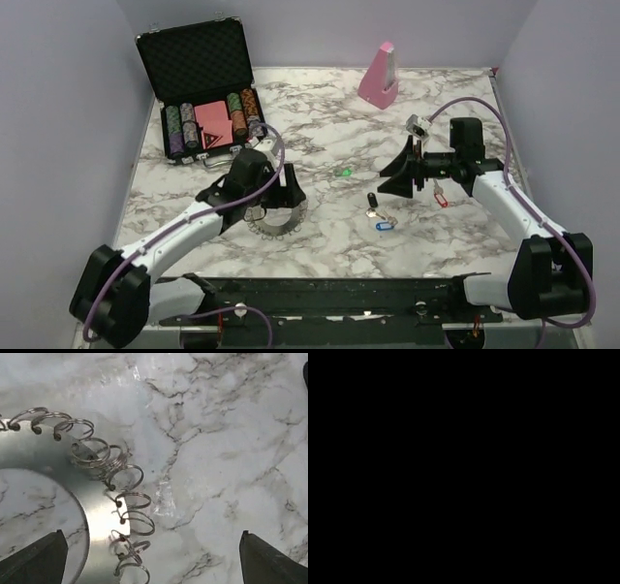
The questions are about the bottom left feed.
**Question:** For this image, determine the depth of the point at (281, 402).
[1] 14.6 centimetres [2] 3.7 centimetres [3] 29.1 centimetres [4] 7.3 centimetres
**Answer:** [3] 29.1 centimetres

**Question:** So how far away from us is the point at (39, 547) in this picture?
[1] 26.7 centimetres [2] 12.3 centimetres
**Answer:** [2] 12.3 centimetres

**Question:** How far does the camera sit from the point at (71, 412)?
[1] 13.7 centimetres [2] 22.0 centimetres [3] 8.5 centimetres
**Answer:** [2] 22.0 centimetres

